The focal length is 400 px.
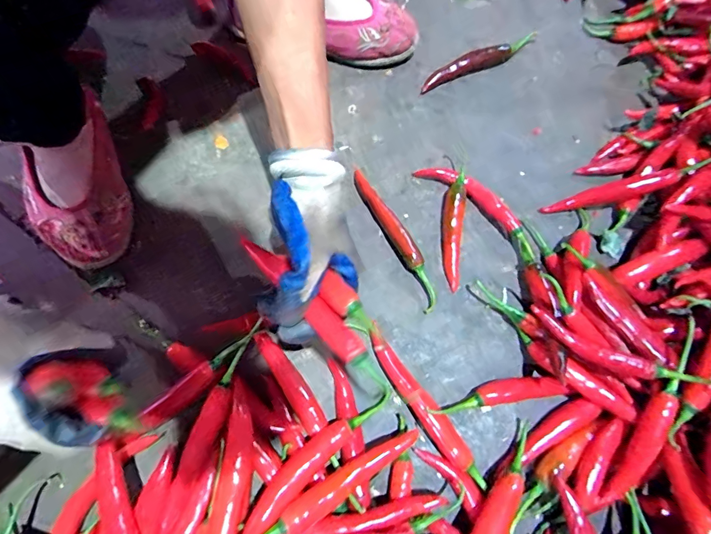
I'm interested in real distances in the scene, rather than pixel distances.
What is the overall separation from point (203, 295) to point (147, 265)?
6.6 cm

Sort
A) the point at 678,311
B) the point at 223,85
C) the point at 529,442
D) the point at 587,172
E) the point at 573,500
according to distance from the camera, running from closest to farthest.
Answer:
the point at 573,500 → the point at 529,442 → the point at 678,311 → the point at 587,172 → the point at 223,85

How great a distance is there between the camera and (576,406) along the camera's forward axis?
0.350 m

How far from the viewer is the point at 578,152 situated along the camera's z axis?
0.446 meters

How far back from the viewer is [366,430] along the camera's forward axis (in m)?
0.356

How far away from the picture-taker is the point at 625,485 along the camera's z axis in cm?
32.3

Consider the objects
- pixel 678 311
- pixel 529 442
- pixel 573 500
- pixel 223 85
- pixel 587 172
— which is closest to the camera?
pixel 573 500

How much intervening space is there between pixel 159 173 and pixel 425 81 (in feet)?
1.066

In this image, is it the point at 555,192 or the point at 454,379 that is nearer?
the point at 454,379

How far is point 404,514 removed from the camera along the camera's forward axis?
0.310 metres

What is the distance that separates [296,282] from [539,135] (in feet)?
1.137

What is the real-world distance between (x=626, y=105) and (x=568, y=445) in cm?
39.0

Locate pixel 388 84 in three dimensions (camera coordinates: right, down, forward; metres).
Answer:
(0.039, -0.218, 0.474)

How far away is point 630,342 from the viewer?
344mm

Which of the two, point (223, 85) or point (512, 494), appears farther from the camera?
point (223, 85)

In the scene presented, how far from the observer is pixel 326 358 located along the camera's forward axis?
14.67 inches

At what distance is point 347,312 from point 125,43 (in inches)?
18.37

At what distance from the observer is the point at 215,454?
0.325m

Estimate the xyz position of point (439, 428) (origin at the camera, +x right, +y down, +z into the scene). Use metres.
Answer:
(0.072, 0.137, 0.339)

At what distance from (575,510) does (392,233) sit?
0.275 m

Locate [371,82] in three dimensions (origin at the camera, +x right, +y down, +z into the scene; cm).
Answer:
(1.9, -22.1, 47.5)

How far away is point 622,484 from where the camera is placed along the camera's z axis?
325 mm

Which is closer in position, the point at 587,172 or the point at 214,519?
the point at 214,519
